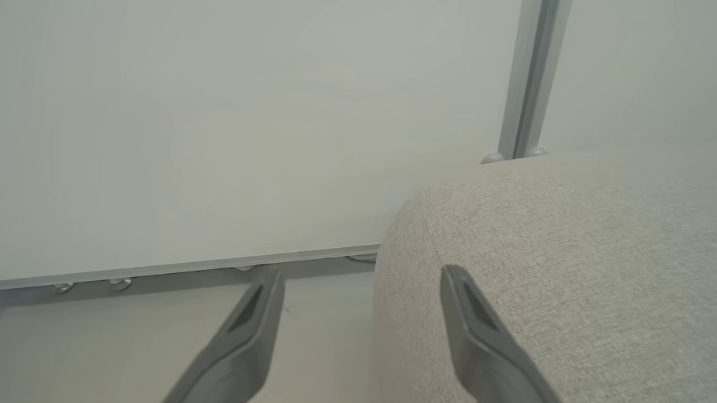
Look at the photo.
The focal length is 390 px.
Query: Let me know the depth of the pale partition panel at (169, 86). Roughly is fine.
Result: 55 cm
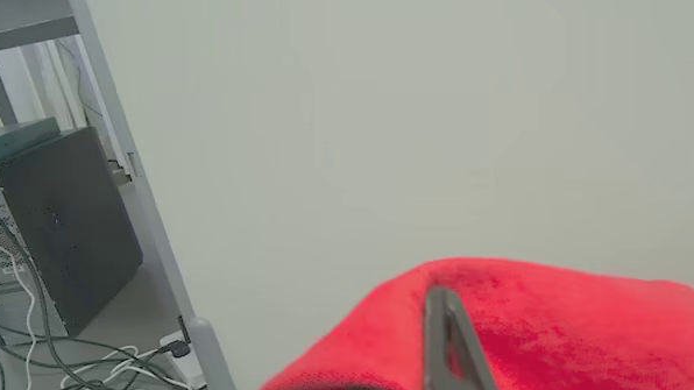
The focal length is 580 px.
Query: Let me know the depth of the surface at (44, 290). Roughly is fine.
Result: 150 cm
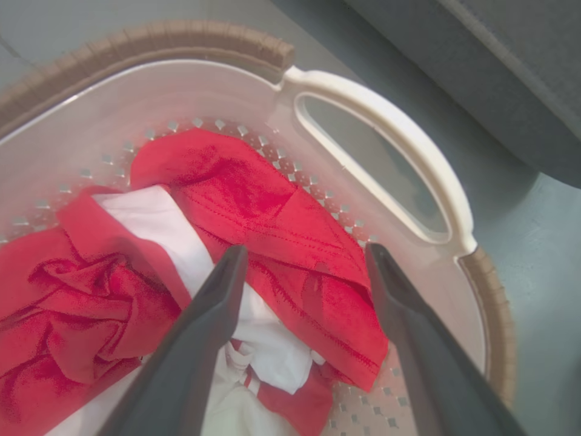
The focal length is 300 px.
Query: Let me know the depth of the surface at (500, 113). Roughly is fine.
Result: 22 cm
